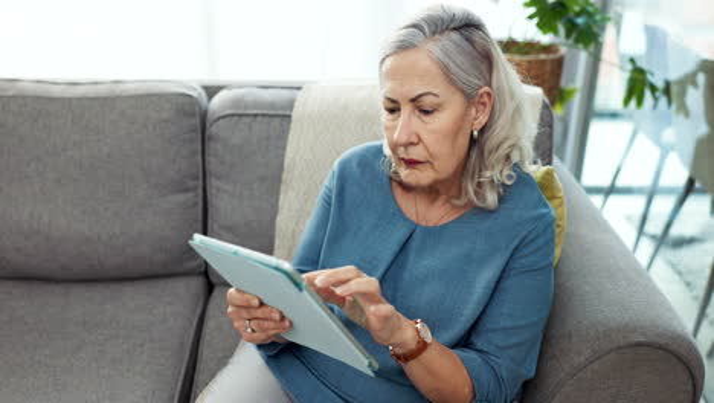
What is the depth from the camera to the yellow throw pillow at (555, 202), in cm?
132.8
